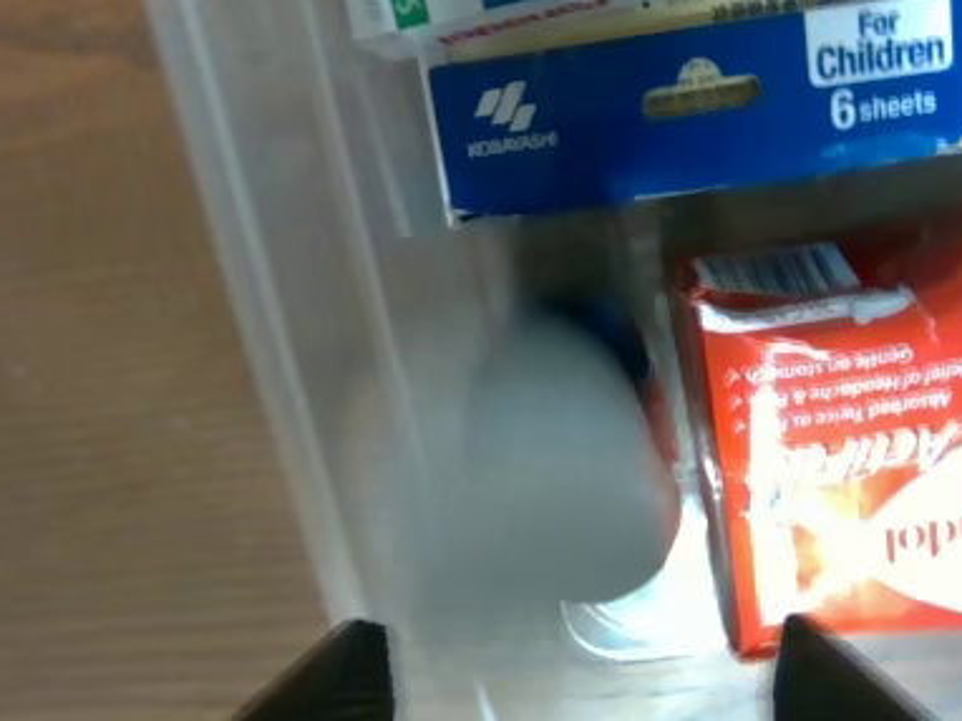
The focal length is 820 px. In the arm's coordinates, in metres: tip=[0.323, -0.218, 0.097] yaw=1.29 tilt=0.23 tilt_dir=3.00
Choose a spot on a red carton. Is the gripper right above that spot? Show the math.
Red carton: pixel (870, 339)
Spot straight below the gripper: (571, 418)
Offset right in the picture: about 0.054 m
Offset up in the picture: about 0.027 m
Picture right, in the arm's axes = (cos(yaw), sin(yaw)) = (cos(1.29), sin(1.29)) = (0.277, 0.961)
Picture up, in the arm's axes = (-sin(yaw), cos(yaw)) = (-0.961, 0.277)
Move = offset right * picture right + offset up * picture up = 0.054 * (0.277, 0.961) + 0.027 * (-0.961, 0.277) = (-0.011, 0.059) m
Target = tip + move = (0.323, -0.218) + (-0.011, 0.059) = (0.312, -0.159) m
Distance to move = sqrt((-0.011)^2 + 0.059^2) = 0.060 m
Lined up (within 0.02 m)? 0.060 >= 0.02, so no
